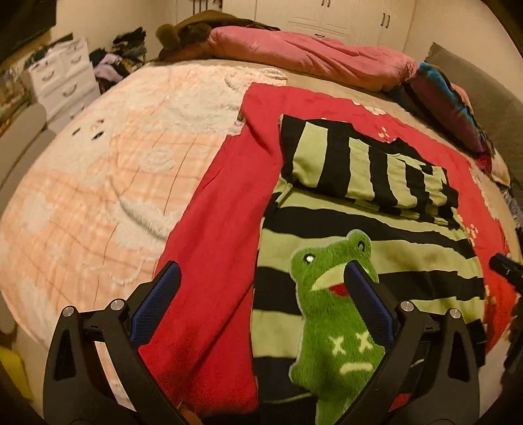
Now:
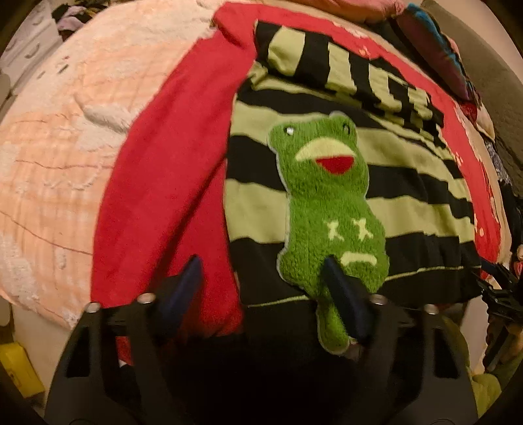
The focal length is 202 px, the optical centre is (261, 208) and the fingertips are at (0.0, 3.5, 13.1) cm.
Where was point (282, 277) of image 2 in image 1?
[292, 381]
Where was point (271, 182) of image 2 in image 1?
[289, 309]
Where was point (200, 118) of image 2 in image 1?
[229, 245]
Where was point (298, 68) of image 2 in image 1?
[320, 180]
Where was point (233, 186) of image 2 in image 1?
[258, 314]
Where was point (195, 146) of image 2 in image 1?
[226, 276]
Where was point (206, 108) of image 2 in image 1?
[235, 232]
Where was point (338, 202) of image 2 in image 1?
[346, 320]
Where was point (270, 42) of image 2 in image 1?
[294, 151]
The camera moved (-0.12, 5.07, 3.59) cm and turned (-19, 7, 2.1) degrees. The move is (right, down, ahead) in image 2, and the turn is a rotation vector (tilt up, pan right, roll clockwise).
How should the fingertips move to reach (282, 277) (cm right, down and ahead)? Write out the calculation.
Match in image 1: (292, 381)
Lens distortion: too large to triangulate
Depth by eye ≈ 12.2 cm
Right of the camera ≈ 1.4 cm
Down from the camera ≈ 4.4 cm
From the fingertips = (right, down, depth) - fingertips = (1.4, 4.4, 12.2) - (0.0, 3.5, 13.1) = (1.4, 0.9, -0.9) cm
Between the fingers? yes
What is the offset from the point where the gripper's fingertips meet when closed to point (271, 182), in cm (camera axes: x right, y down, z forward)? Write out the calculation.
Match in image 1: (289, 309)
Lens distortion: too large to triangulate
Depth by eye ≈ 14.9 cm
Right of the camera = (x - centre x) × depth / focal length = (271 - 261) × 14.9 / 202 = 0.7 cm
Down from the camera = (y - centre y) × depth / focal length = (182 - 208) × 14.9 / 202 = -1.9 cm
From the fingertips = (right, down, depth) - fingertips = (0.7, -1.9, 14.9) - (0.0, 3.5, 13.1) = (0.7, -5.4, 1.8) cm
Between the fingers? no
